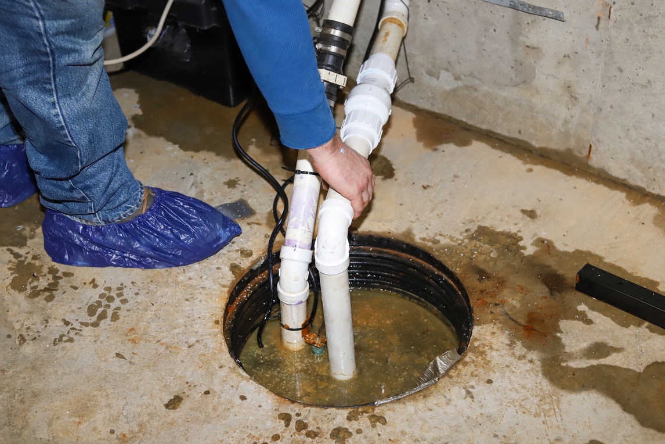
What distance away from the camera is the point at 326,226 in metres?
1.42

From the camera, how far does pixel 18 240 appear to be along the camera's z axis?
5.81ft

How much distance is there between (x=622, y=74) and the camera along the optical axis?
5.71 feet

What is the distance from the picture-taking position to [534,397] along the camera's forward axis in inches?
53.3

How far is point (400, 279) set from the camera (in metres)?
1.87

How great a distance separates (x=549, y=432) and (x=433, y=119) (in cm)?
123

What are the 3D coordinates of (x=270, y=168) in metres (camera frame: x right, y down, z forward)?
(-0.20, -0.17, 2.01)

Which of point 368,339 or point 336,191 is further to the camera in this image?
point 368,339

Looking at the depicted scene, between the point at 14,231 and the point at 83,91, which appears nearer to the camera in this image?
the point at 83,91

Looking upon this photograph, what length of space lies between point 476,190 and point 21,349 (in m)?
1.31

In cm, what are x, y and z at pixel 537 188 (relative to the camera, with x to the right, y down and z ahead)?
(62, -10, 190)

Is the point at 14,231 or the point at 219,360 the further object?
the point at 14,231

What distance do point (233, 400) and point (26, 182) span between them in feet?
3.39

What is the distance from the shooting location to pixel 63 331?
4.97 feet

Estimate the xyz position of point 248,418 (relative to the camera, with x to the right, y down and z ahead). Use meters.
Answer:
(-0.18, 0.42, 1.33)

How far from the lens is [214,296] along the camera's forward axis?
1.61 meters

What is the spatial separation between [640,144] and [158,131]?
5.10ft

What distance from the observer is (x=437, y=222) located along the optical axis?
5.94ft

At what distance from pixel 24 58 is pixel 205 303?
70cm

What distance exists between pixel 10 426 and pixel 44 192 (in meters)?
0.59

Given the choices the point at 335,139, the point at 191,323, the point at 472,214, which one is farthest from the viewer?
the point at 472,214

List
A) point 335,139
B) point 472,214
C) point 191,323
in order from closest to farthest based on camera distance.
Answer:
point 335,139 < point 191,323 < point 472,214

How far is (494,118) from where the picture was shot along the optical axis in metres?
2.10
